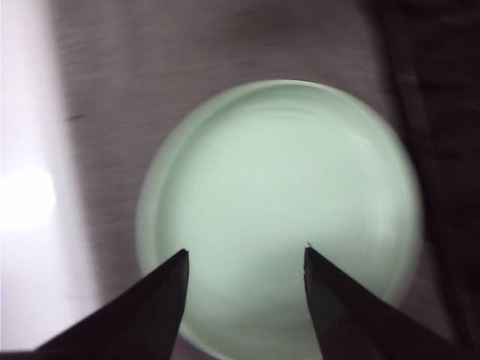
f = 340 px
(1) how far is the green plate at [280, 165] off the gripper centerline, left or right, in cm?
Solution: I'd say 2.7cm right.
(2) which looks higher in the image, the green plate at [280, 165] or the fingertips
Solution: The green plate at [280, 165] is higher in the image.
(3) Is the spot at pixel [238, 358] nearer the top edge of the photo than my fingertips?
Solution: No.
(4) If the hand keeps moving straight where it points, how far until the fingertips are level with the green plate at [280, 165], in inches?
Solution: It's 6.0in.
